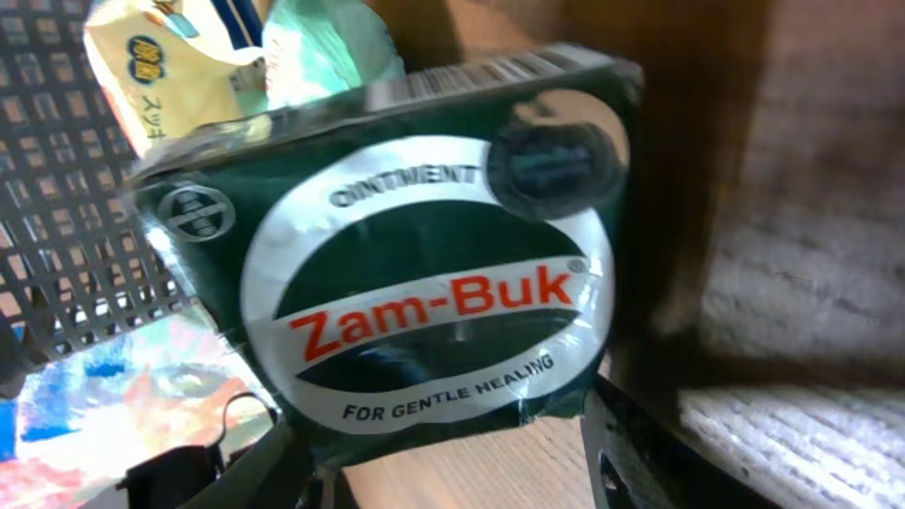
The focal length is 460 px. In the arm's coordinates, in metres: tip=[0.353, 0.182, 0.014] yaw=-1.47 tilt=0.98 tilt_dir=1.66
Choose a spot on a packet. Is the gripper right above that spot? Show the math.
Packet: pixel (378, 221)
Spot straight below the gripper: (447, 421)
Error right in the picture ≈ 0.007 m (as if seen from straight overhead; perspective puts the point's pixel left of the landing spot)
Error up in the picture ≈ 0.049 m
Picture right, in the arm's axes = (cos(yaw), sin(yaw)) = (cos(-1.47), sin(-1.47)) = (0.101, -0.995)
Picture up, in the arm's axes = (-sin(yaw), cos(yaw)) = (0.995, 0.101)
Move = error right × picture right + error up × picture up = 0.007 × (0.101, -0.995) + 0.049 × (0.995, 0.101) = (0.049, -0.002) m
Target = tip + move = (0.353, 0.182) + (0.049, -0.002) = (0.402, 0.180) m
Length of the move = √(0.049² + (-0.002)²) = 0.049 m
Lined up (within 0.02 m)? 0.049 ≥ 0.02, so no
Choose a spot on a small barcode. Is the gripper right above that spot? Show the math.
Small barcode: pixel (552, 61)
Spot straight below the gripper: (447, 421)
Error right in the picture ≈ 0.009 m
Error up in the picture ≈ 0.068 m
Picture right, in the arm's axes = (cos(yaw), sin(yaw)) = (cos(-1.47), sin(-1.47)) = (0.101, -0.995)
Picture up, in the arm's axes = (-sin(yaw), cos(yaw)) = (0.995, 0.101)
Move = error right × picture right + error up × picture up = 0.009 × (0.101, -0.995) + 0.068 × (0.995, 0.101) = (0.069, -0.002) m
Target = tip + move = (0.353, 0.182) + (0.069, -0.002) = (0.422, 0.180) m
Length of the move = √(0.069² + (-0.002)²) = 0.069 m
Lined up (within 0.02 m)? 0.069 ≥ 0.02, so no
